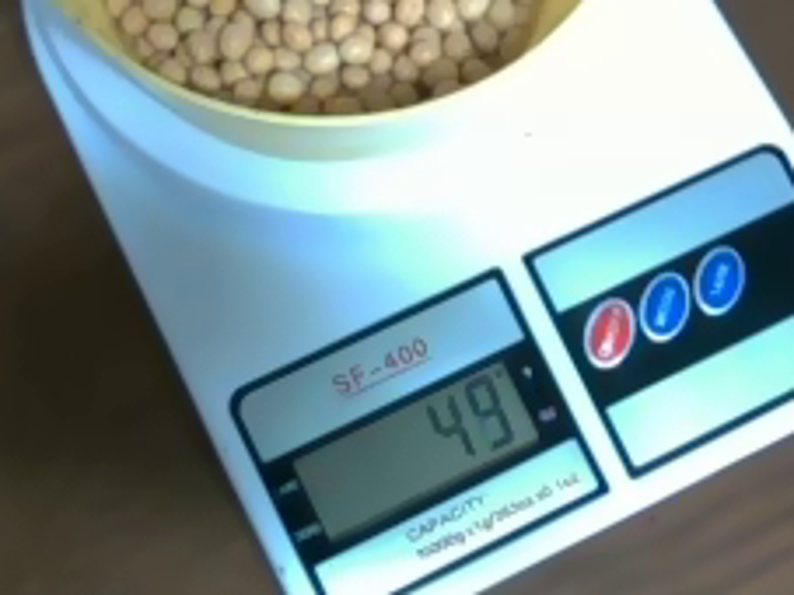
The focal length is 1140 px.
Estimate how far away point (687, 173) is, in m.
0.26
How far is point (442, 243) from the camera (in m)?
0.25
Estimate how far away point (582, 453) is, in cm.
25.2
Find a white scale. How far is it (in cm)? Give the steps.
Position in the image: (477, 369)
Endpoints: (163, 326), (735, 39)
Span in pixels = sqrt((735 - 163)^2 + (326 - 39)^2) = 640 px
Real span ≈ 15.0 cm
Distance from the camera = focal length * real span / span in pixels = 1140 * 15.0 / 640 = 26.7 cm
